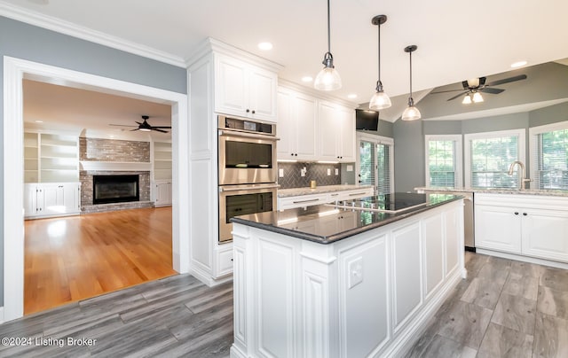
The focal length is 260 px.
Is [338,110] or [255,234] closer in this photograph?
[255,234]

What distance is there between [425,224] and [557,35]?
101 inches

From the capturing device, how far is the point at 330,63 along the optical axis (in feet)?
5.68

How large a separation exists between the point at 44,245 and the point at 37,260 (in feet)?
3.19

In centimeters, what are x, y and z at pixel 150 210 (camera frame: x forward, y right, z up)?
(838, -433, -102)

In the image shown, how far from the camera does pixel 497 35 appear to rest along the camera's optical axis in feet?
8.64

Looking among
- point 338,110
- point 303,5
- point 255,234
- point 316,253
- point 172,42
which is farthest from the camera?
point 338,110

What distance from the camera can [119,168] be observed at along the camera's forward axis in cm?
847

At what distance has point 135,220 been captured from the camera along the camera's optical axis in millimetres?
6613

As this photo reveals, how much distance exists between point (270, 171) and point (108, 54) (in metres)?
2.07

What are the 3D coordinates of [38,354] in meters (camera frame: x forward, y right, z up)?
(1.74, -1.65, -1.18)

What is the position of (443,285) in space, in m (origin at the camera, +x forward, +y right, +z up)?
(2.36, 1.45, -0.97)

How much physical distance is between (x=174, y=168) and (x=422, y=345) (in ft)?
9.79

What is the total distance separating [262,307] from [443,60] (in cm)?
353

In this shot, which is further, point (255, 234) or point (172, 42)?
point (172, 42)

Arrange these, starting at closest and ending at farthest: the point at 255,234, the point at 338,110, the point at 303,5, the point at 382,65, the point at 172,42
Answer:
the point at 255,234 → the point at 303,5 → the point at 172,42 → the point at 382,65 → the point at 338,110

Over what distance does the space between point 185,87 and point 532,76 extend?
20.7 feet

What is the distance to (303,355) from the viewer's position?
1250mm

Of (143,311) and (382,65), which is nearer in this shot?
(143,311)

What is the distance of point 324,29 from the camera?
2.50m

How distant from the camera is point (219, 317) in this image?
2164 millimetres

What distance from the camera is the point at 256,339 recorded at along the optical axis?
1487 millimetres

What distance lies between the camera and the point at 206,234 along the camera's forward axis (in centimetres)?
283
